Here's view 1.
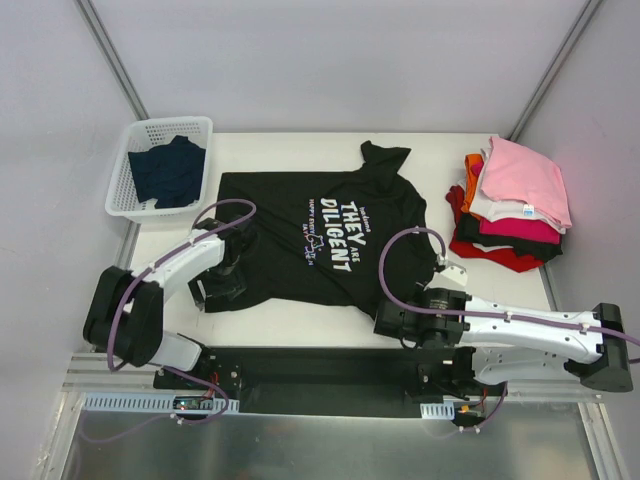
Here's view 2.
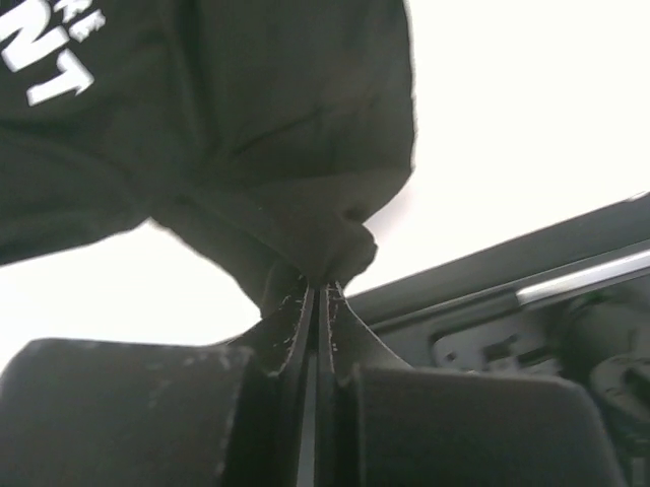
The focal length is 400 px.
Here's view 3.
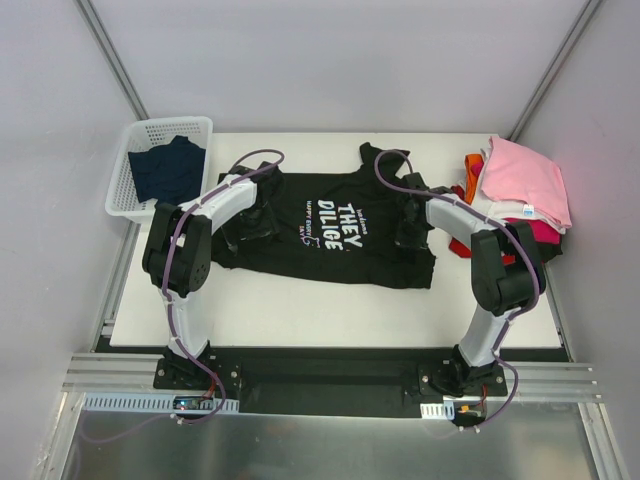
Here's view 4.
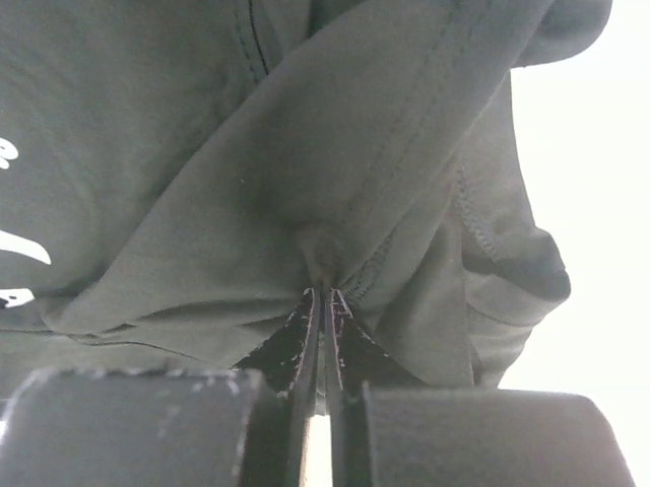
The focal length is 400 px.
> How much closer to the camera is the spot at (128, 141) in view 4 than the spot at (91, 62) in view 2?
9.3 cm
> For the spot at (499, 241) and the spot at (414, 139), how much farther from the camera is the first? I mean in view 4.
Around 2.9 cm
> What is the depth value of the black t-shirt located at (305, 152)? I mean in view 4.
Around 13.3 cm
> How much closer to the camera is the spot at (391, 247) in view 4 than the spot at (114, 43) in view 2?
7.2 cm
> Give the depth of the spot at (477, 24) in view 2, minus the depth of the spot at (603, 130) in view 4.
9.6 cm
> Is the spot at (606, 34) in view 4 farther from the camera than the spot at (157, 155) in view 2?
No
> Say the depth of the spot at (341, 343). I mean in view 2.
Around 8.8 cm
